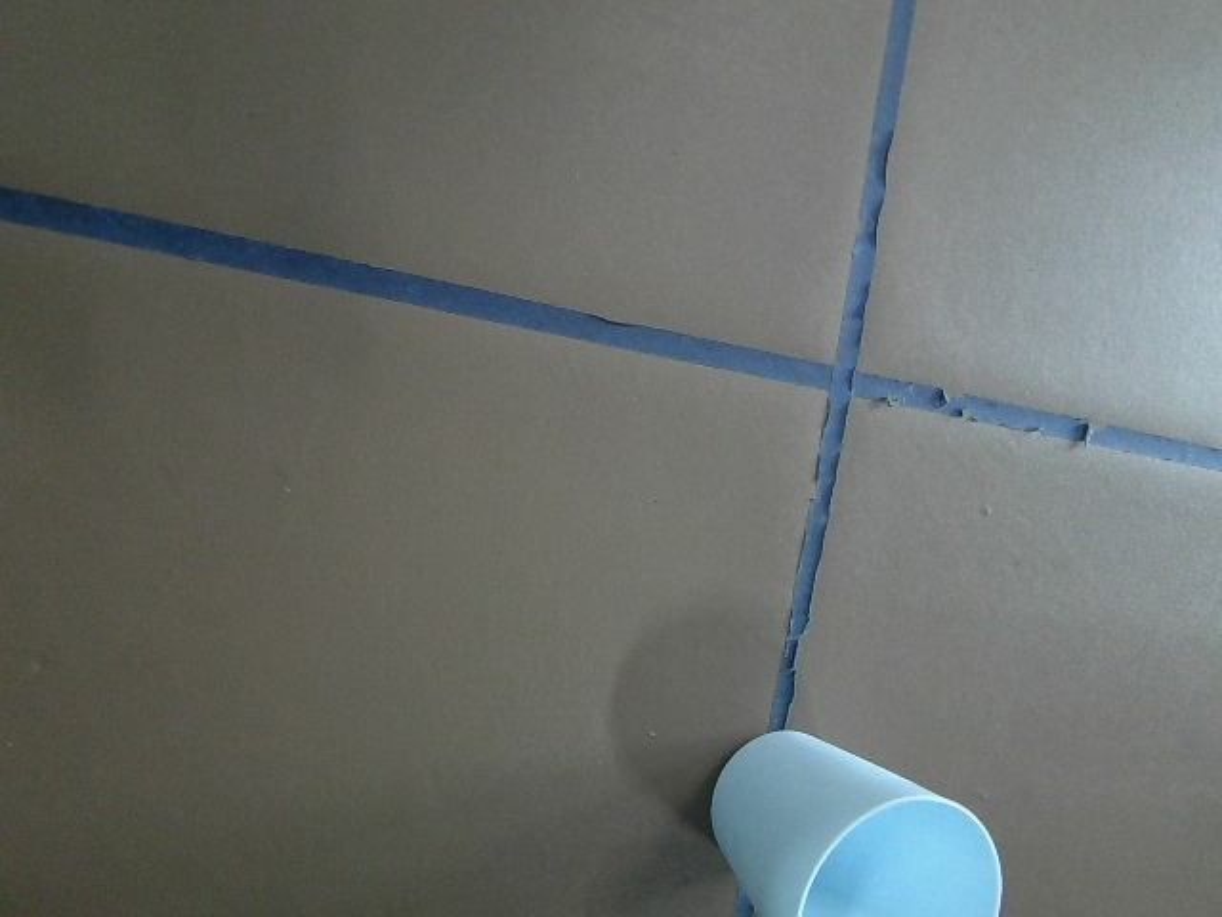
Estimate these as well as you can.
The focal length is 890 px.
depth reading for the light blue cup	11.0 in.
